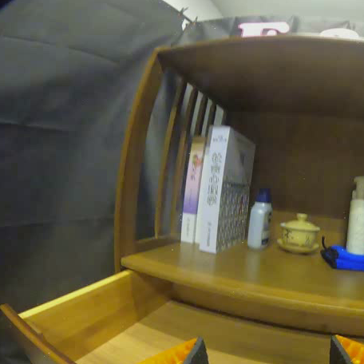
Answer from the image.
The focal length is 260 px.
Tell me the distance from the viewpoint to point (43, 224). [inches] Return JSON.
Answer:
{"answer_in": 32.6}
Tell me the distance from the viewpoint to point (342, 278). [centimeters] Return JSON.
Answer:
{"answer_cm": 30.1}
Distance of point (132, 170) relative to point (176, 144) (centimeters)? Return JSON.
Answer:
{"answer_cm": 13.2}
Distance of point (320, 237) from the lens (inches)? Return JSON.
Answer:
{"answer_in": 20.8}
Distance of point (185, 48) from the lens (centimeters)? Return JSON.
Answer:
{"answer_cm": 37.1}
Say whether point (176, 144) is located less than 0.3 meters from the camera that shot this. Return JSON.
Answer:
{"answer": false}
